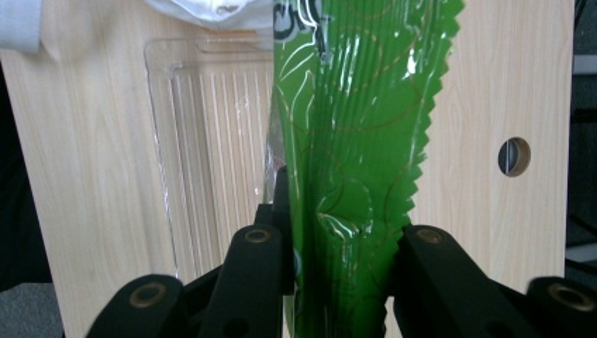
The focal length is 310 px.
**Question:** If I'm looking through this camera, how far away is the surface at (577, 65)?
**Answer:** About 41.2 in from the camera.

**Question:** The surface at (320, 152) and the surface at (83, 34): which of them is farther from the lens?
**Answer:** The surface at (83, 34) is further away.

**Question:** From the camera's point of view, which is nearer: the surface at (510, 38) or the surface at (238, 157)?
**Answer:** The closer one is the surface at (238, 157).

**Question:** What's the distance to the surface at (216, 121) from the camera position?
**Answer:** Maybe 11.6 in.

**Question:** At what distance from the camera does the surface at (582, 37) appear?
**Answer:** It's 41.8 in away.

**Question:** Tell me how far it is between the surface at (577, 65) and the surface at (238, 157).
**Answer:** I get 51.6 in.

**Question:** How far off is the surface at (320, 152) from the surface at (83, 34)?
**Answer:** Best guess: 11.6 in.

